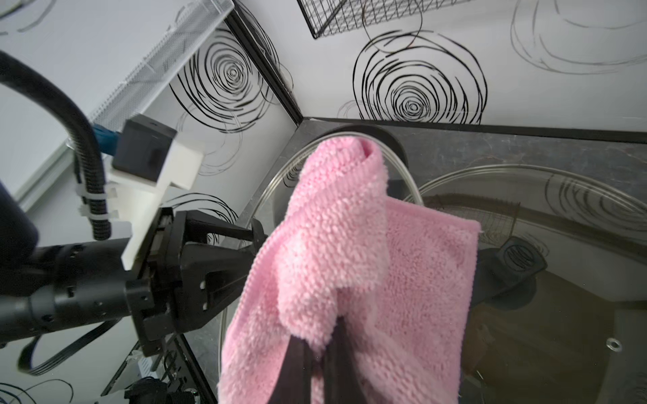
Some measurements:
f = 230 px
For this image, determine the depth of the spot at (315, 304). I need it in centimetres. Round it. 6 centimeters
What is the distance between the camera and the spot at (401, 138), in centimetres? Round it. 56 centimeters
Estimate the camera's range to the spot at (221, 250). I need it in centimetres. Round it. 18 centimeters
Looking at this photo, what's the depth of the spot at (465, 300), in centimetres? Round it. 11 centimeters
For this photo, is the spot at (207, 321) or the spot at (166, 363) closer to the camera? the spot at (207, 321)
